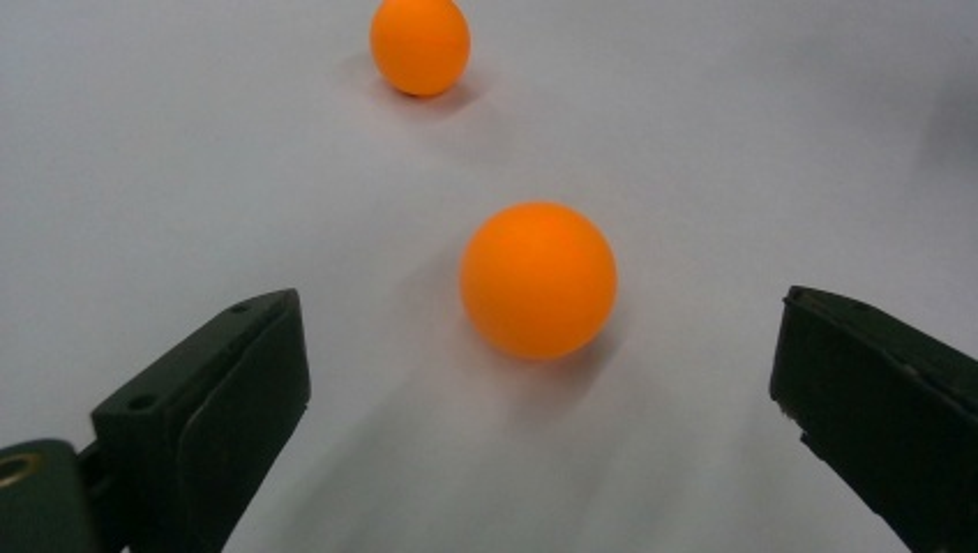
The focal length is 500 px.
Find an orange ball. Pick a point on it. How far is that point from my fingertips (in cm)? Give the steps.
Where the fingertips would meet: pixel (532, 309), depth ~ 11.4 cm
Orange ball: pixel (538, 282), depth ~ 11.2 cm
Forward = object depth - fingertip depth = 11.2 - 11.4 = -0.2 cm
Right of the fingertips ~ 0.1 cm
Down from the fingertips ~ -0.6 cm
Distance = sqrt(forward**2 + right**2 + down**2) = sqrt((-0.2)**2 + 0.1**2 + (-0.6)**2) = 0.6 cm
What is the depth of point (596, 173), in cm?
19.2
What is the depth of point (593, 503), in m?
0.12
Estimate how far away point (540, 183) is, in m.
0.19
